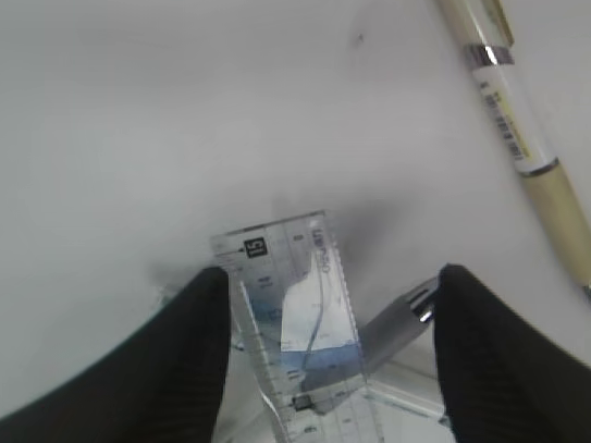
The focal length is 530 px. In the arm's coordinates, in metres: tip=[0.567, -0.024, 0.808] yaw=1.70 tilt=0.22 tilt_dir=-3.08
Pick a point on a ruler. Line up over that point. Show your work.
Ruler: at (291, 302)
Where the gripper would land: (332, 288)
Offset right in the picture ≈ -0.011 m
Offset up in the picture ≈ -0.004 m
Picture right, in the arm's axes = (cos(yaw), sin(yaw)) = (cos(1.70), sin(1.70)) = (-0.129, 0.992)
Picture up, in the arm's axes = (-sin(yaw), cos(yaw)) = (-0.992, -0.129)
Move = offset right × picture right + offset up × picture up = -0.011 × (-0.129, 0.992) + (-0.004) × (-0.992, -0.129) = (0.005, -0.010) m
New position = tip + move = (0.567, -0.024) + (0.005, -0.010) = (0.572, -0.034) m
Distance to move = √(0.005² + (-0.010)²) = 0.011 m
Lined up already (within 0.02 m)? 0.011 < 0.02, so yes
